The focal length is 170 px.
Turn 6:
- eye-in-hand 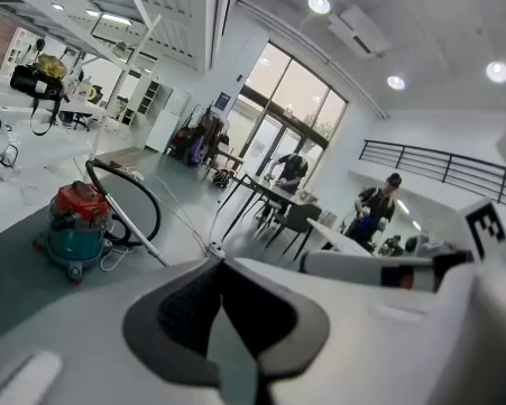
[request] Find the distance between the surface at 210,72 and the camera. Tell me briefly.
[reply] Approximately 365 centimetres.
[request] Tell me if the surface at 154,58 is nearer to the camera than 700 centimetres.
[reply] yes
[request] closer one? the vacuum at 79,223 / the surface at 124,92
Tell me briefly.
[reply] Looks like the vacuum at 79,223.
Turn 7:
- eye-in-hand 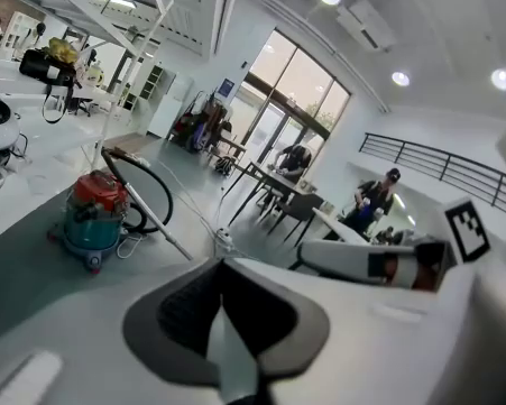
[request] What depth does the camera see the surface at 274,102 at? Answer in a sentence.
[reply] It's 474 centimetres away.
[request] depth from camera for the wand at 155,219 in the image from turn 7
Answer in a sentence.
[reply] It's 82 centimetres away.
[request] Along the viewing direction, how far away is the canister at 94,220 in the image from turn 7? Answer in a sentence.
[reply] The canister at 94,220 in the image from turn 7 sits about 54 centimetres away.
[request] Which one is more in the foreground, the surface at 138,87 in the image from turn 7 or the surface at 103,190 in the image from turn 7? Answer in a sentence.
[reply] The surface at 103,190 in the image from turn 7 is closer to the camera.
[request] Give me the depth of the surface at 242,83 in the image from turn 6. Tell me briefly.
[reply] Somewhere near 406 centimetres.
